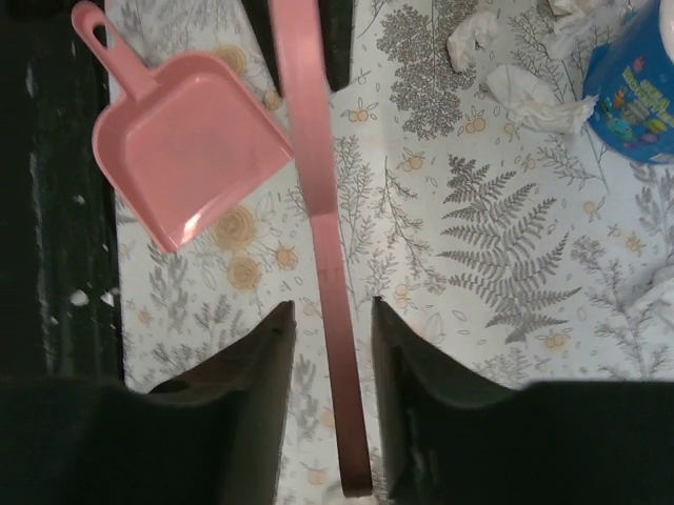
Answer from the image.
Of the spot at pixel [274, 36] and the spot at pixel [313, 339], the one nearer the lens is the spot at pixel [274, 36].
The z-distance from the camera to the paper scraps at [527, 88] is 12.6 inches.
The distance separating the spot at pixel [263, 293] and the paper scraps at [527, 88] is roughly 10.5 inches.
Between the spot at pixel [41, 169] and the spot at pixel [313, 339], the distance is 11.9 inches.
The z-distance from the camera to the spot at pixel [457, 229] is 13.1 inches.
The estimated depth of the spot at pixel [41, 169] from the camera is 15.2 inches.
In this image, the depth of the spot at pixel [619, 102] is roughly 11.0 inches.
